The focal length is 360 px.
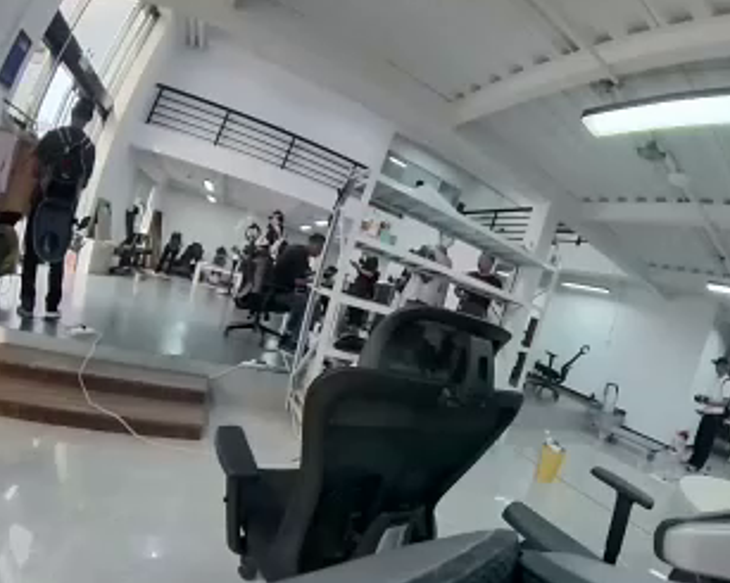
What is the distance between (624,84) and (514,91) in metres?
0.747

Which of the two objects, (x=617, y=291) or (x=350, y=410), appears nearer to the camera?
(x=350, y=410)

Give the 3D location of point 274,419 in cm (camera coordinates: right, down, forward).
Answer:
(-69.6, 89.8, 266.0)

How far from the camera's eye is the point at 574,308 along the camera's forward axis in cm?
553.5

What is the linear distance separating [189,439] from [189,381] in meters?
0.497

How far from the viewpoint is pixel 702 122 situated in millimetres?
1300

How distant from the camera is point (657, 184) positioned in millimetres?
2649

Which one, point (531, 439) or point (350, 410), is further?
point (531, 439)

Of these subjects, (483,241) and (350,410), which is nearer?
(350,410)

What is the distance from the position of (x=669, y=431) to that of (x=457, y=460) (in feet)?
17.730

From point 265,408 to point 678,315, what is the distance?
5579 millimetres

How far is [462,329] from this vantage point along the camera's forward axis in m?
0.666

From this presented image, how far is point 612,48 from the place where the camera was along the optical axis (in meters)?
1.599

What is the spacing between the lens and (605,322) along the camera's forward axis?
500.9cm

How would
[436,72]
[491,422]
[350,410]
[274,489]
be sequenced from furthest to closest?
[436,72] → [274,489] → [491,422] → [350,410]

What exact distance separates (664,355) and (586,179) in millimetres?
3183

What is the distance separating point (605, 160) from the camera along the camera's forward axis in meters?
2.795

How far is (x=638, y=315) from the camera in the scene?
4570 mm

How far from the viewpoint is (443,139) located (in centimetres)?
347.4

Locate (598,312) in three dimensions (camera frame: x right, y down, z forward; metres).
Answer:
(3.794, 0.216, 5.153)

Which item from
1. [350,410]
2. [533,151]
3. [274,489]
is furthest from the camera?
[533,151]

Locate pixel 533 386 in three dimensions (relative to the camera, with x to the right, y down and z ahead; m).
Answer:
(2.796, 1.577, 5.494)

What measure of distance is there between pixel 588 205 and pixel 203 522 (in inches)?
177.00
